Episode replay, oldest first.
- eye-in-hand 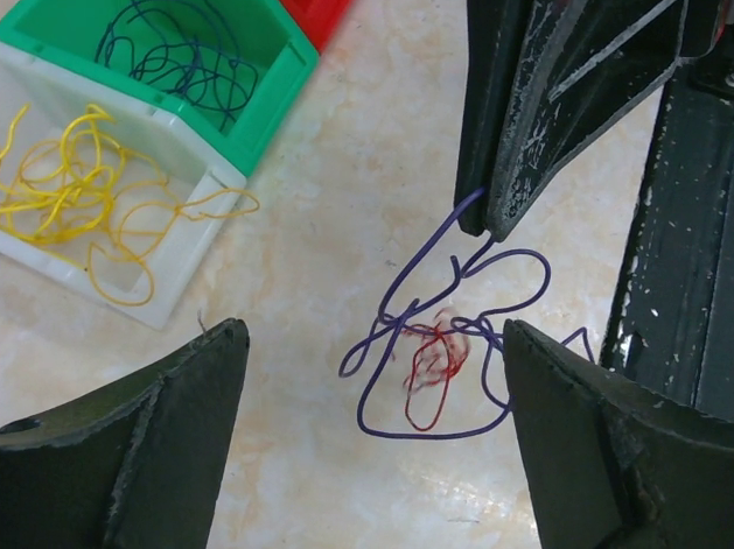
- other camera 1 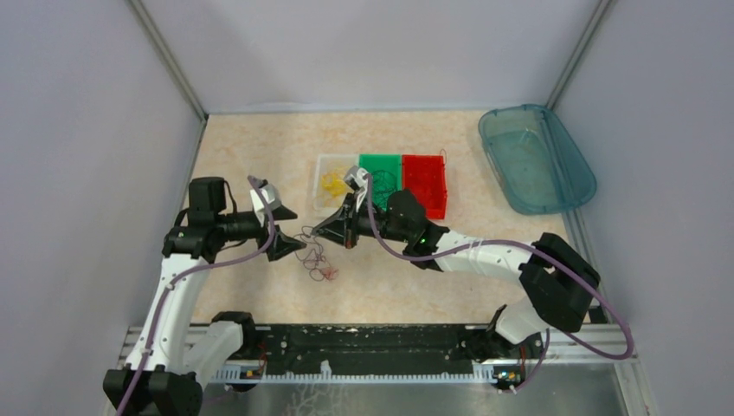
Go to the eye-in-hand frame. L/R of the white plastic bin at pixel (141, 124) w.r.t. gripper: left
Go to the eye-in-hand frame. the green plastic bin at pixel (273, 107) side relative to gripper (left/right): left
